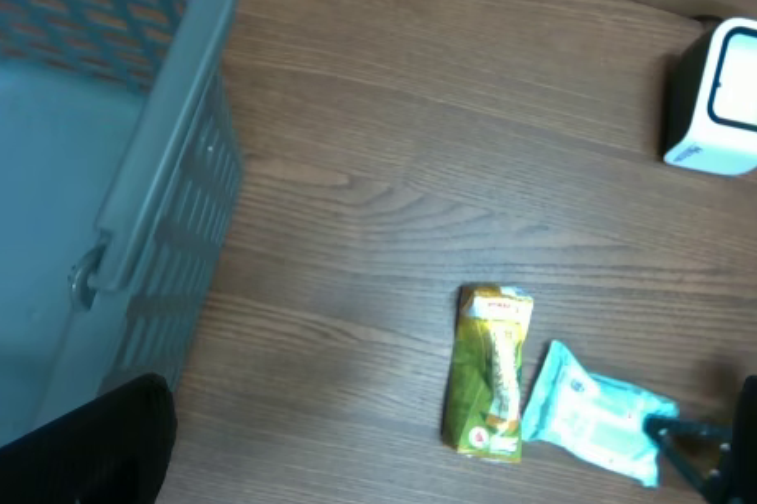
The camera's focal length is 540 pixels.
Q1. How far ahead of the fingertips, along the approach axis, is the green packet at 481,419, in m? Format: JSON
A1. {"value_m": 0.233}

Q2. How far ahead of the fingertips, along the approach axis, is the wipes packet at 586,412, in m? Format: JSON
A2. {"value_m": 0.261}

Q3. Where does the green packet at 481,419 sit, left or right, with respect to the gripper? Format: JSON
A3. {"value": "right"}

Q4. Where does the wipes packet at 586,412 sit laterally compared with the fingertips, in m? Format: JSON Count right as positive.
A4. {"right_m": 0.119}

